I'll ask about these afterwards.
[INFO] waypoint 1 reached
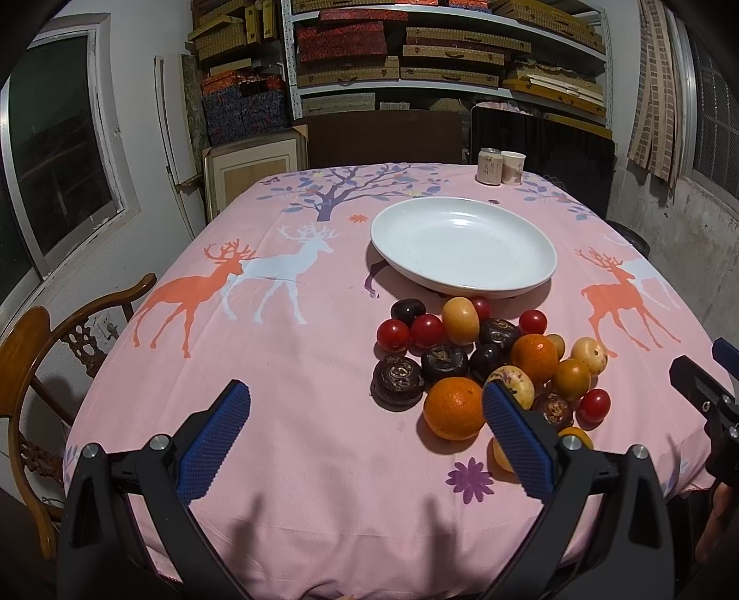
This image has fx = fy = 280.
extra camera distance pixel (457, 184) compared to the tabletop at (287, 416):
421 mm
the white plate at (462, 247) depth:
382 mm
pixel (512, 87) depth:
1032 mm
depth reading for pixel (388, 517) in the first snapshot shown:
142 mm
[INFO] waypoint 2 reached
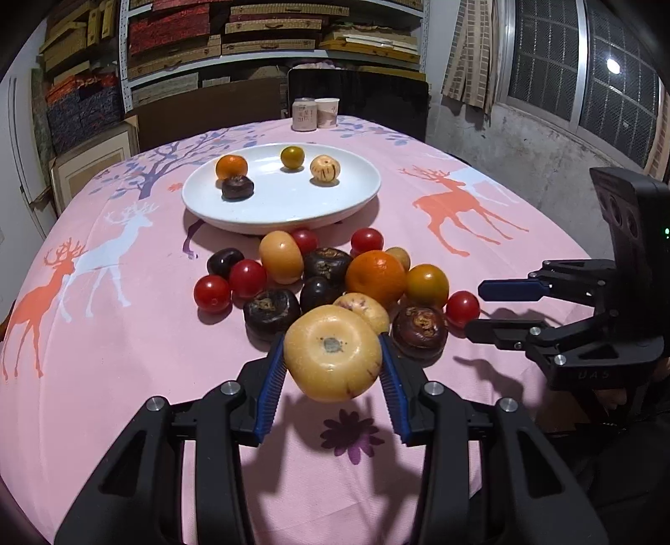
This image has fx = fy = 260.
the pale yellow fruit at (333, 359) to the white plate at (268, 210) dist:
235 mm
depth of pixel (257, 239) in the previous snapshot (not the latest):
440 mm
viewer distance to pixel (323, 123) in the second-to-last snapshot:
1289 mm
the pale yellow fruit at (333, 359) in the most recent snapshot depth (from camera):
96 mm
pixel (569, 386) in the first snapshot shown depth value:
182 mm
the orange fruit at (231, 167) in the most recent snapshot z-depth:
311 mm
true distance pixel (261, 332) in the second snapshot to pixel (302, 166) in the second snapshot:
309 mm
